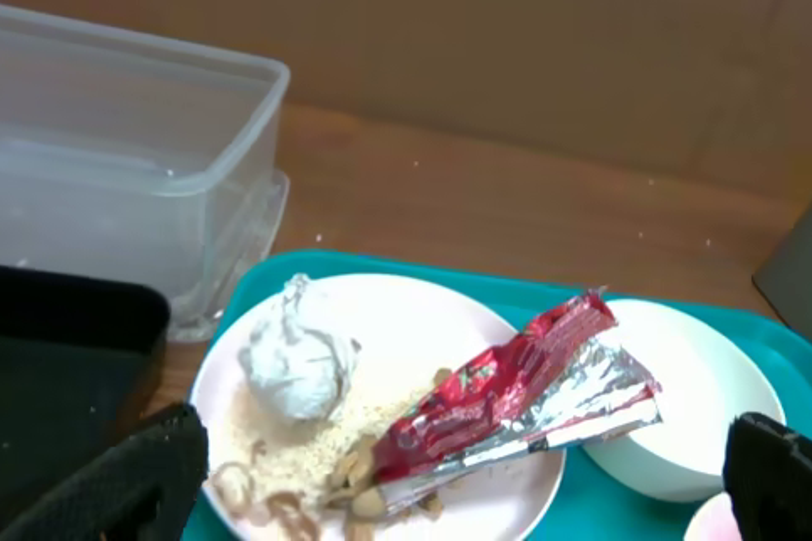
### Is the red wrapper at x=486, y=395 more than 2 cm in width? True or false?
true

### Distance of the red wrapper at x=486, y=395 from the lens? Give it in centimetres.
23.9 cm

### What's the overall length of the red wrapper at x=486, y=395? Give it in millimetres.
119 mm

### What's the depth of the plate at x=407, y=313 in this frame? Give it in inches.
13.5 in

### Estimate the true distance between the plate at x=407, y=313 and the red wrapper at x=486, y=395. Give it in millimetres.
115 mm

